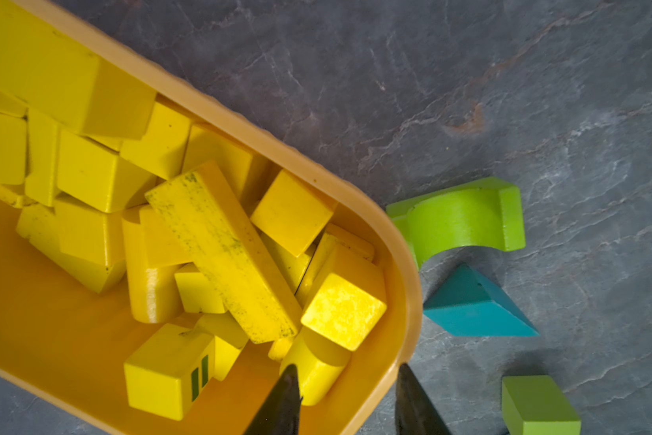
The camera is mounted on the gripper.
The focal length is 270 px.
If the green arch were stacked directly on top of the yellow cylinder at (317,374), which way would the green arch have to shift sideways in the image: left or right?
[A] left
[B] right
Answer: A
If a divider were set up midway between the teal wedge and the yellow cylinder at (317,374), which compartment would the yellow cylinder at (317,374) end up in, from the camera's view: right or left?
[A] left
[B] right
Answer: A
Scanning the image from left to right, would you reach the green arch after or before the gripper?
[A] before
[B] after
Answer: B
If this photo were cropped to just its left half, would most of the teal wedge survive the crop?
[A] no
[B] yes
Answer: A
